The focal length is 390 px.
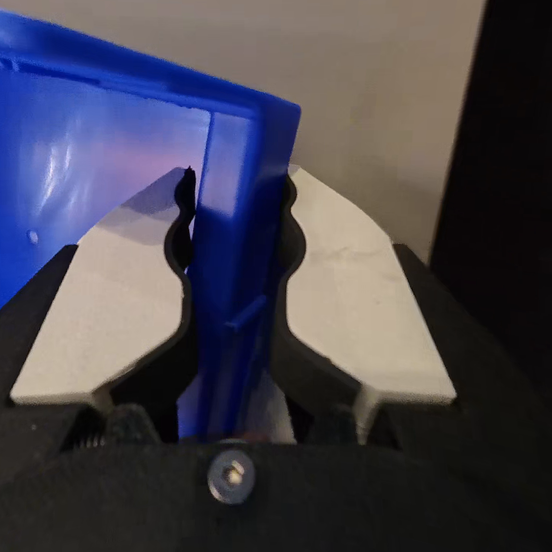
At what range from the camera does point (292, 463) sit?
56 mm

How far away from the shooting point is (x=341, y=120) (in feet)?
0.420

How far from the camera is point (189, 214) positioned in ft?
0.380

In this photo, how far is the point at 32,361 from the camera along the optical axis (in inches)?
2.60

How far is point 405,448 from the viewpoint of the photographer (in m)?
0.063

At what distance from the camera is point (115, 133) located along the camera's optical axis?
162 mm

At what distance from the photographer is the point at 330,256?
91 millimetres

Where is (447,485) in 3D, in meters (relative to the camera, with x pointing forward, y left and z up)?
(0.057, -0.020, -0.024)

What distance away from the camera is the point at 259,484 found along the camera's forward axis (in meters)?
0.054

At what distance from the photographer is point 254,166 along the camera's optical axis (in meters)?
0.095

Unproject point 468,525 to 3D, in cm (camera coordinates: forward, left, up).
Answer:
(5.4, -2.1, -2.7)
